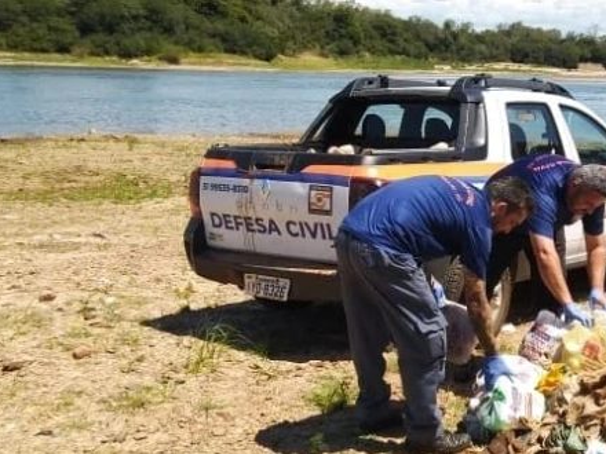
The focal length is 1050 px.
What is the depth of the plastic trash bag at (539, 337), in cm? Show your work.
Opposite edges: (554, 312), (532, 361)
Actual size ≈ 29.4 cm
Size in the image = √((554 - 532)² + (361 - 312)²) = 54 px
Distance = focal length × actual size / size in the image = 1050 × 29.4 / 54 = 571.7 cm
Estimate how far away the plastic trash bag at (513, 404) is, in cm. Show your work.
Opposite edges: (472, 408), (545, 408)
Actual size ≈ 34.8 cm
Size in the image = 545 - 472 = 73 px
Distance = focal length × actual size / size in the image = 1050 × 34.8 / 73 = 500.5 cm
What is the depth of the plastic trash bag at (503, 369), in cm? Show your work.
Opposite edges: (479, 373), (543, 373)
Actual size ≈ 31.6 cm
Size in the image = 543 - 479 = 64 px
Distance = focal length × actual size / size in the image = 1050 × 31.6 / 64 = 518.4 cm
